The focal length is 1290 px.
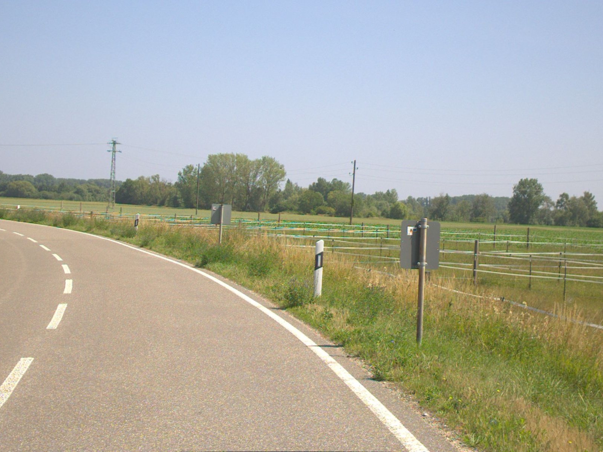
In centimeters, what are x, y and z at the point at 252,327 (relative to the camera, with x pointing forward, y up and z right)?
(1564, -122, -60)

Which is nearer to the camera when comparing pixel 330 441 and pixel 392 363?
pixel 330 441

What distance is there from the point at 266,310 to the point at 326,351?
4894mm

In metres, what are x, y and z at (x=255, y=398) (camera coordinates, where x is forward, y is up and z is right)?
(10.08, -1.34, -0.36)

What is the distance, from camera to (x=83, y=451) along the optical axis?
26.2 ft

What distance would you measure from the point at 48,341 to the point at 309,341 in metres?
2.88

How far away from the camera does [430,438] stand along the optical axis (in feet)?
27.5

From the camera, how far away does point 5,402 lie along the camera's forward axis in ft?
32.4

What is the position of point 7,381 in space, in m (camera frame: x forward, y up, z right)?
(10.99, -1.32, -2.51)

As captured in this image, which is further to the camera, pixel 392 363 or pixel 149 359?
pixel 149 359

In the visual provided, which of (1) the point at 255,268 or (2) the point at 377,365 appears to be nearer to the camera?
(2) the point at 377,365

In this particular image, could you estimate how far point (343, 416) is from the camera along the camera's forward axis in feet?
30.2

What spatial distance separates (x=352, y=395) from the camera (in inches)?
407

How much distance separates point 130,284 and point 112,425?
14.7 m

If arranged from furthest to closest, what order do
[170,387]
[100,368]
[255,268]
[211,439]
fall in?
[255,268] → [100,368] → [170,387] → [211,439]

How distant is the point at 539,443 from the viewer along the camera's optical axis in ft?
26.2

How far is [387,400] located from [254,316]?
714 centimetres

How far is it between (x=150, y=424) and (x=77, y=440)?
590 mm

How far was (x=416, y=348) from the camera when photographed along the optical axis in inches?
520

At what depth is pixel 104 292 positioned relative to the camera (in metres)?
21.4

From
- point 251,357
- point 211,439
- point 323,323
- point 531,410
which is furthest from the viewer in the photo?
point 323,323

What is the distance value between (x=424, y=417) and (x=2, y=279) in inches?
680

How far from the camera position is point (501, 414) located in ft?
29.5
